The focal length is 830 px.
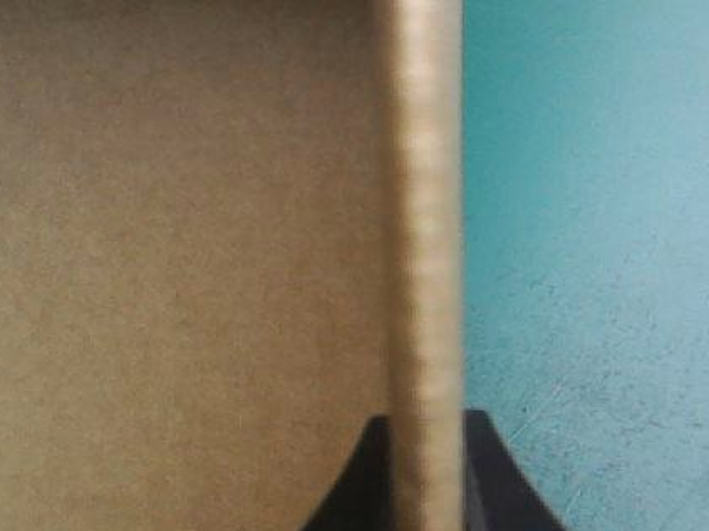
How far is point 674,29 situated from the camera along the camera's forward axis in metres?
0.526

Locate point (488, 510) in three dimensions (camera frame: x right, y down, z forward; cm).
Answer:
(1.5, 2.7, 9.0)

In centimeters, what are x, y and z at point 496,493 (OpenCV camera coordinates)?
(1.6, 2.6, 9.5)

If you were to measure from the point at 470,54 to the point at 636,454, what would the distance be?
0.936ft

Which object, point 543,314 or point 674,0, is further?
point 674,0

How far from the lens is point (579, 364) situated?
44.2 centimetres

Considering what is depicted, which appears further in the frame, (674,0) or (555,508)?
(674,0)

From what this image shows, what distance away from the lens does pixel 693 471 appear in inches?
15.90

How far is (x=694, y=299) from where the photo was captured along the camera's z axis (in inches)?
17.44

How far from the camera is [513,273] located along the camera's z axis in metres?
0.476

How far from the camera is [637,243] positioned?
465mm

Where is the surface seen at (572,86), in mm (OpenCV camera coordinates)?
(140, -116, 525)

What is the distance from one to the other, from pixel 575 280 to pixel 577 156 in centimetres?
8.5

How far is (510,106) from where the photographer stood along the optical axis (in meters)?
0.529

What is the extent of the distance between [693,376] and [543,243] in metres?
0.111

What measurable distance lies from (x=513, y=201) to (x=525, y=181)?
0.052 ft

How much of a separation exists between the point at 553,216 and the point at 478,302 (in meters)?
0.070

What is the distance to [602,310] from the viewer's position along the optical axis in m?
0.453

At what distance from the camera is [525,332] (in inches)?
18.02

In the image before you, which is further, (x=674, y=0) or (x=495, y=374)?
(x=674, y=0)

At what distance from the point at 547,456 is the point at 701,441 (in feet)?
0.254
